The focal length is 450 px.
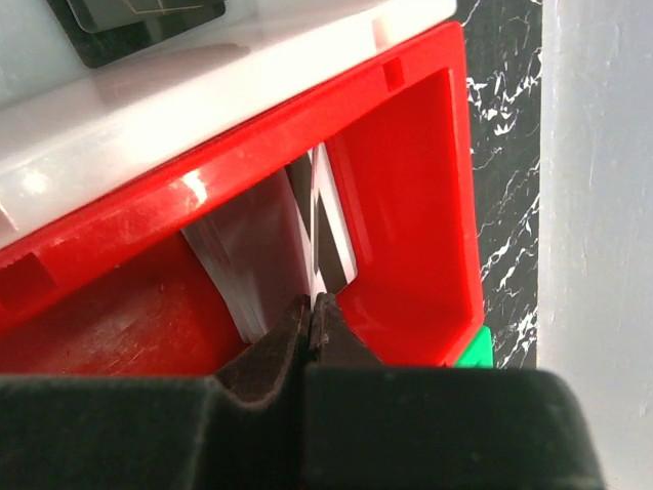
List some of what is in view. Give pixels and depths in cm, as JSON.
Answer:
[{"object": "red bin", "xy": [403, 204], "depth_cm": 16.7}, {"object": "credit card", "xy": [326, 225], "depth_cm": 18.8}]

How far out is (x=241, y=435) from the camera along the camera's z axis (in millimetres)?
48

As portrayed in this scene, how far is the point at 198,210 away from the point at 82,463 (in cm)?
5.5

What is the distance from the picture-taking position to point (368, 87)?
103 mm

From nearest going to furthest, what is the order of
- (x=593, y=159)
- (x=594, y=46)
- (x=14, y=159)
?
(x=14, y=159)
(x=594, y=46)
(x=593, y=159)

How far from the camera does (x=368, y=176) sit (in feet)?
0.566

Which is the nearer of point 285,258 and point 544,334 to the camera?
point 285,258

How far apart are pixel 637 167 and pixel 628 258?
93 mm

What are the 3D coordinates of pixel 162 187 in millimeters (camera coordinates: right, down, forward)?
(-27, -10, 75)

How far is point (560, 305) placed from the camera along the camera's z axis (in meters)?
0.495

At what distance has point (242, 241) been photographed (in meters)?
0.165

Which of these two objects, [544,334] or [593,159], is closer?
[593,159]

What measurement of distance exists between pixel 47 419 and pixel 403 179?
0.141 m

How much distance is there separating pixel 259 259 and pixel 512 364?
15.15 inches

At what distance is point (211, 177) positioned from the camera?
3.17 inches

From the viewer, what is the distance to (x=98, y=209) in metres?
0.069

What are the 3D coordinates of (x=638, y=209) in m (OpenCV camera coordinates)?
(0.276, -0.031, 0.385)

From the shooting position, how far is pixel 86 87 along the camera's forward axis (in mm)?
111
